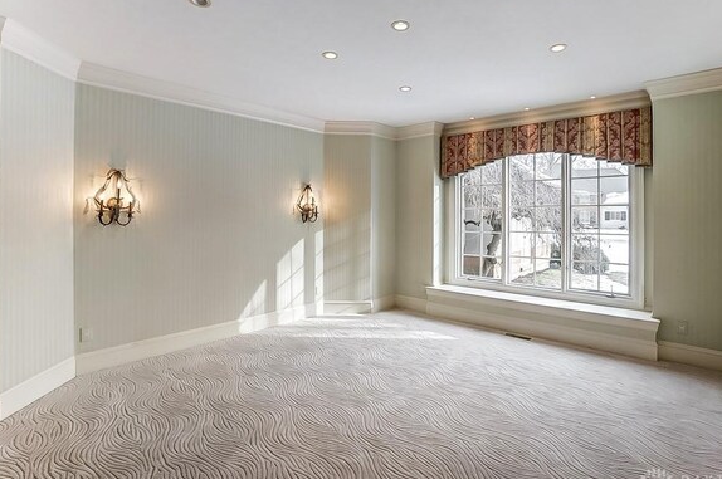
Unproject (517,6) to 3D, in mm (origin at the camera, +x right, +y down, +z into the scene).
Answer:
(980, -1454, 2474)

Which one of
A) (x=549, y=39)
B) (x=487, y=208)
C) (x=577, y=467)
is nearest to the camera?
(x=577, y=467)

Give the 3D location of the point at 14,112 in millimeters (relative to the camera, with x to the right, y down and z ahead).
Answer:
(-2451, -901, 2940)

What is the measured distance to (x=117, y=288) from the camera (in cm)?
382

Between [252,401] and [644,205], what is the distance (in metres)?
4.24

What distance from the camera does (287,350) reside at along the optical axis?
4239 mm

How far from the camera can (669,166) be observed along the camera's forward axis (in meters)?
3.76

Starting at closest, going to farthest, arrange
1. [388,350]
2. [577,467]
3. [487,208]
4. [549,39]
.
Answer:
[577,467] → [549,39] → [388,350] → [487,208]

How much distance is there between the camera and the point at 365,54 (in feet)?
10.6

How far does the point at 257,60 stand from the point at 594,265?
13.7 ft

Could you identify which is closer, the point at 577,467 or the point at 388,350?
the point at 577,467

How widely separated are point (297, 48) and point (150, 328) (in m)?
2.99

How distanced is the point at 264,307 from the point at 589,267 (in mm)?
3909

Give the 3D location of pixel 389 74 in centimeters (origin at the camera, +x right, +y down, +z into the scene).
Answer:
(26, -151, 369)

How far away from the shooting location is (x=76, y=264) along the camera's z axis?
3578 mm

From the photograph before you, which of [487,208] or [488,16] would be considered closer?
[488,16]

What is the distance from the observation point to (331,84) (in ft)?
13.1

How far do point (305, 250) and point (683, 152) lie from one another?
14.0ft

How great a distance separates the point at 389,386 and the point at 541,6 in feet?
9.63

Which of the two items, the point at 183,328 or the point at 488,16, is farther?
the point at 183,328

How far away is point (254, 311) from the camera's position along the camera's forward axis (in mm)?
4942

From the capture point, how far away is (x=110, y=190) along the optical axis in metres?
3.74

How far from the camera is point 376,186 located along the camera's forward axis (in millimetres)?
5799
